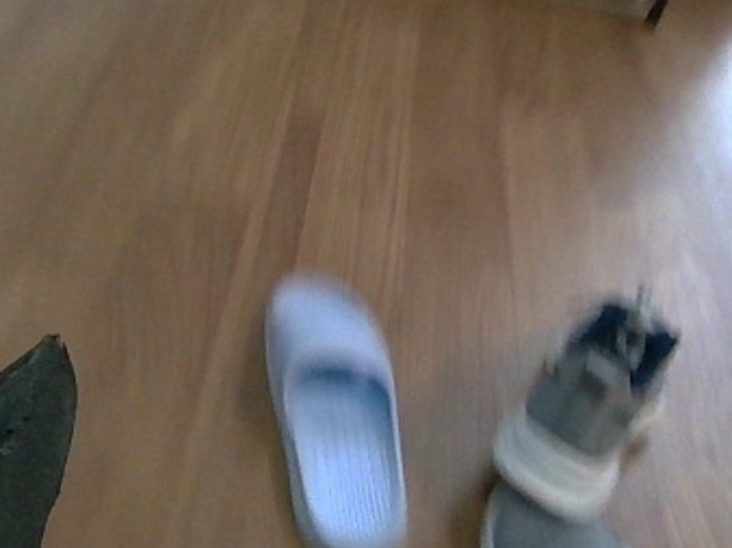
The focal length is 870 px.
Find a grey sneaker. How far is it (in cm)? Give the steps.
Location: (594, 399)
Endpoints: (529, 497), (663, 324)
Apparent size = √((663 − 529)² + (497 − 324)²) = 219 px
Physical size ≈ 15.4 cm
Depth = focal length × physical size ÷ apparent size = 870 × 15.4 ÷ 219 = 61.2 cm
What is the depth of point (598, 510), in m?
0.594
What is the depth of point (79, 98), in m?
0.926
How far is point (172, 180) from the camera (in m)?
0.843
